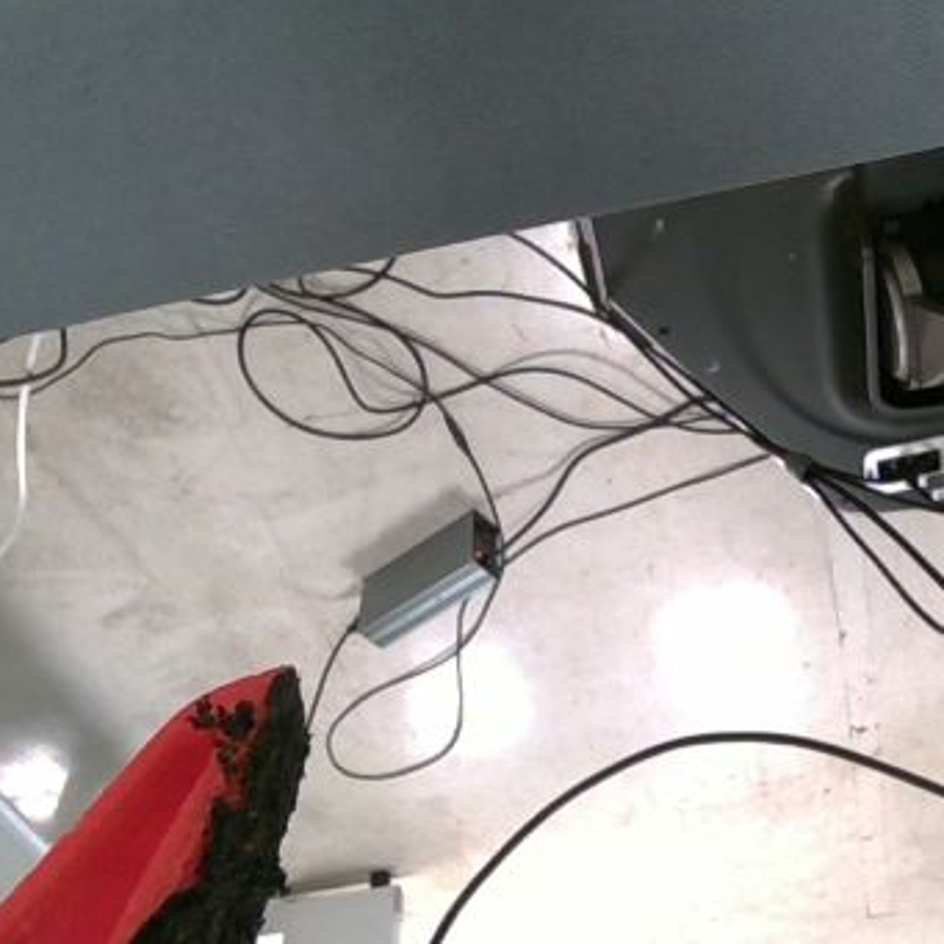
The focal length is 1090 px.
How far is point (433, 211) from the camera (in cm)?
21.5
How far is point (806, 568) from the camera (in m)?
1.70
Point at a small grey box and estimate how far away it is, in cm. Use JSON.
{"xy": [458, 560], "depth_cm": 150.3}
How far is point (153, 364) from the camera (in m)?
1.34
